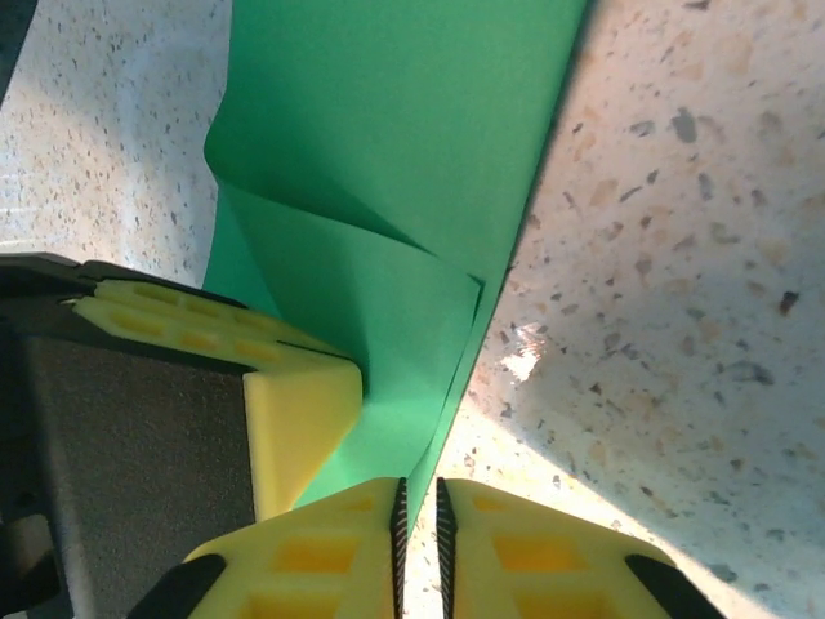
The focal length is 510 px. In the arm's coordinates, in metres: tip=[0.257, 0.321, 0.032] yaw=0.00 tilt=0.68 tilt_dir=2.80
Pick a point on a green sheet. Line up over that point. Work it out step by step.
Green sheet: at (379, 129)
Spot straight below the gripper: (487, 449)
Offset right in the picture ≈ -0.027 m
Offset up in the picture ≈ 0.069 m
Picture right, in the arm's axes = (cos(yaw), sin(yaw)) = (cos(0.00), sin(0.00)) = (1.000, 0.000)
Picture up, in the arm's axes = (-sin(yaw), cos(yaw)) = (0.000, 1.000)
Move = offset right · picture right + offset up · picture up = -0.027 · (1.000, 0.000) + 0.069 · (0.000, 1.000) = (-0.027, 0.069) m
Target = tip + move = (0.257, 0.321) + (-0.027, 0.069) = (0.230, 0.390) m
Length of the move = √((-0.027)² + 0.069²) = 0.074 m
Lined up already (within 0.02 m)? 0.074 ≥ 0.02, so no
